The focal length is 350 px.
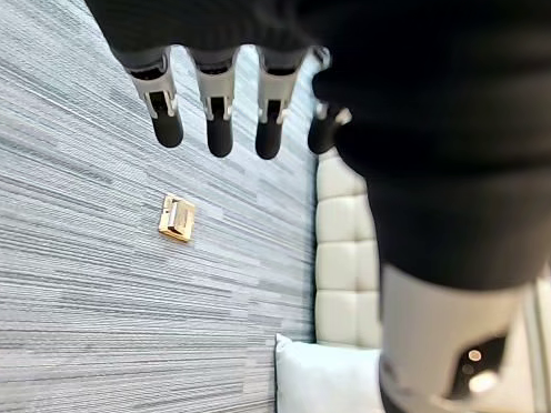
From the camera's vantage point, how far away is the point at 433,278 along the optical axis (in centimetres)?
6.1

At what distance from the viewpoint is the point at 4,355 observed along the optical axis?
59.3cm

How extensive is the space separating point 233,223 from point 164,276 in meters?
0.303

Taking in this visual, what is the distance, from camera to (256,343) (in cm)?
113.3

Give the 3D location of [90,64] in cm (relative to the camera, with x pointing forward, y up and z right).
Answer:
(78.0, 32.0, -41.8)

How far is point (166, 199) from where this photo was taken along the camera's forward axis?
90.6cm

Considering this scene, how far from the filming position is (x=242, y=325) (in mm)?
1092

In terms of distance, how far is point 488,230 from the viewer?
5.5 centimetres

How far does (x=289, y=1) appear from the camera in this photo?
60 mm

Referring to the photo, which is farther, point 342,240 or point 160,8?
point 342,240

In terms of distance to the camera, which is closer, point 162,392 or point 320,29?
point 320,29

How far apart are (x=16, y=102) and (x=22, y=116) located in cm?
2.6

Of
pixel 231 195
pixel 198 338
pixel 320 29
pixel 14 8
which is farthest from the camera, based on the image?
pixel 231 195

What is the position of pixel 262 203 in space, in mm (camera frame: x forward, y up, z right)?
(1250, 10, -48)

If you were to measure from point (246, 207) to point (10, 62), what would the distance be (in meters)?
0.711

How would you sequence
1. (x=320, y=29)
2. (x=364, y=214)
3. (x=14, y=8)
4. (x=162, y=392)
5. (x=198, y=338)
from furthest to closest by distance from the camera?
(x=364, y=214) → (x=198, y=338) → (x=162, y=392) → (x=14, y=8) → (x=320, y=29)

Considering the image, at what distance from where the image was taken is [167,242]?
2.937ft

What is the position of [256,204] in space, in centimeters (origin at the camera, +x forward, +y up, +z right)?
(121.8, 0.5, -7.1)

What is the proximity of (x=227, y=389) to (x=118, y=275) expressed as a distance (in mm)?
491

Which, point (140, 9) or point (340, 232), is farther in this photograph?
point (340, 232)

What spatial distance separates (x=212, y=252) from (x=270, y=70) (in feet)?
3.085

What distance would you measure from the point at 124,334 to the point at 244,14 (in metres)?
0.841

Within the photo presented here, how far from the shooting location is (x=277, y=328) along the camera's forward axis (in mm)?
1235
